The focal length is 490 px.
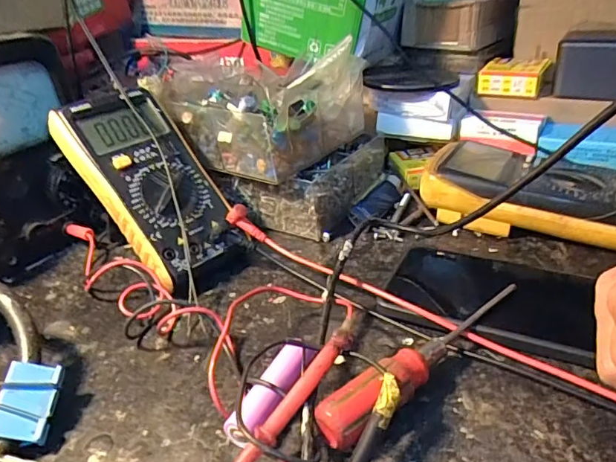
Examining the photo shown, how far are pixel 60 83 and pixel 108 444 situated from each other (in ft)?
1.041

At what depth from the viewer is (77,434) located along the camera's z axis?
268mm

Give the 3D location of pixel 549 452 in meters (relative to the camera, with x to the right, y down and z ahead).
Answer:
(0.112, 0.102, 0.227)

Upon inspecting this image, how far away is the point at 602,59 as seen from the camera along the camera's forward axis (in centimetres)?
42.0

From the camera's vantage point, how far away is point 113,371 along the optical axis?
309 mm

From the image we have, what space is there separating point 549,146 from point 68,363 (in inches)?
16.13

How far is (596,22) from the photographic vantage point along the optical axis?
44.1 centimetres

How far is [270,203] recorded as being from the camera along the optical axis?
433 mm

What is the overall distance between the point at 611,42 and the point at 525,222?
186 mm

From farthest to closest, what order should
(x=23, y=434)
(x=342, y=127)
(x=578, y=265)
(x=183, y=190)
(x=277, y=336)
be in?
(x=342, y=127)
(x=183, y=190)
(x=578, y=265)
(x=277, y=336)
(x=23, y=434)

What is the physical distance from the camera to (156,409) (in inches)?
10.92

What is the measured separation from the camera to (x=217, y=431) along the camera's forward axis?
0.845 ft

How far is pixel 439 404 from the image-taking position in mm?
257

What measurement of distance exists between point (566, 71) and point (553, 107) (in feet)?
0.107

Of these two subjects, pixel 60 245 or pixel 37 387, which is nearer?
pixel 37 387

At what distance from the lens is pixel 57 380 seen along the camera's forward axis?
27.7 cm

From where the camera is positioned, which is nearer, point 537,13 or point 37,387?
point 37,387

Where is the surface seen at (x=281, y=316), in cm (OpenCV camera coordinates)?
(-1.8, 5.8, 33.6)

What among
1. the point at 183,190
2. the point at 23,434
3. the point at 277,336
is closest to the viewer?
the point at 23,434

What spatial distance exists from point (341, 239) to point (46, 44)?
0.968 ft

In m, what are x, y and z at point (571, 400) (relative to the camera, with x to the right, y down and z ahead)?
(0.134, 0.086, 0.250)

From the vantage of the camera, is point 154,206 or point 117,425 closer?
point 117,425

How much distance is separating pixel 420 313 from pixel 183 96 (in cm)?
34.9
